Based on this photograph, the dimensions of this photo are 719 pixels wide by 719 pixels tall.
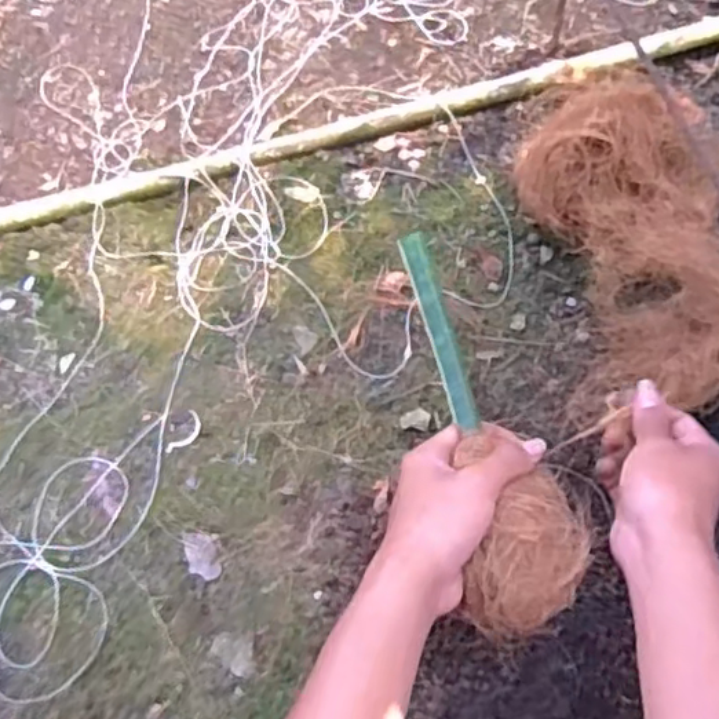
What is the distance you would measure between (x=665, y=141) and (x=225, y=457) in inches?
17.41

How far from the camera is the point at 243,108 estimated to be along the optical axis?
2.702ft

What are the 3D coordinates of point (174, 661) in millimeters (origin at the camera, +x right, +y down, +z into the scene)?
(-135, 220, 621)

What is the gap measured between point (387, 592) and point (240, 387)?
0.329 meters

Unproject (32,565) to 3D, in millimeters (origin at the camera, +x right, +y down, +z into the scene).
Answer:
(-251, 157, 653)

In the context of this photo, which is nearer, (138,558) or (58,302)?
(138,558)

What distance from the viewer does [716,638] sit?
38.0 centimetres

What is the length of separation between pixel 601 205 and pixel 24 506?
1.716 feet

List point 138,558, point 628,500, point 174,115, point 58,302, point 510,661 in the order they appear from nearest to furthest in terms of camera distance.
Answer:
point 628,500, point 510,661, point 138,558, point 58,302, point 174,115

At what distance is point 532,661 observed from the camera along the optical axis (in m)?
0.587

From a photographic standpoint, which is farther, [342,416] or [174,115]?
[174,115]

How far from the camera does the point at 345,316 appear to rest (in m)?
0.724

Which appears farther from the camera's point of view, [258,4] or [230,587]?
[258,4]

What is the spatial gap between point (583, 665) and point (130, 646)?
12.84 inches

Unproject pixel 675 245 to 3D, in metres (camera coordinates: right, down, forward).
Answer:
(0.239, -0.086, 0.605)

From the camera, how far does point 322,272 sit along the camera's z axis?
2.431 feet

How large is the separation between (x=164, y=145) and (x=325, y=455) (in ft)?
1.188

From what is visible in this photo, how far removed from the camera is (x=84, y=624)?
24.93 inches

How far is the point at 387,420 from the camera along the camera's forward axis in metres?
0.686

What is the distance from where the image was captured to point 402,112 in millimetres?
801

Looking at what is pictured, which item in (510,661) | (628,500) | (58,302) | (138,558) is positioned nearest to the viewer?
(628,500)

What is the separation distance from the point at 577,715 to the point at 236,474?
0.309 meters

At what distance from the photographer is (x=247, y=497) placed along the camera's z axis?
0.667m
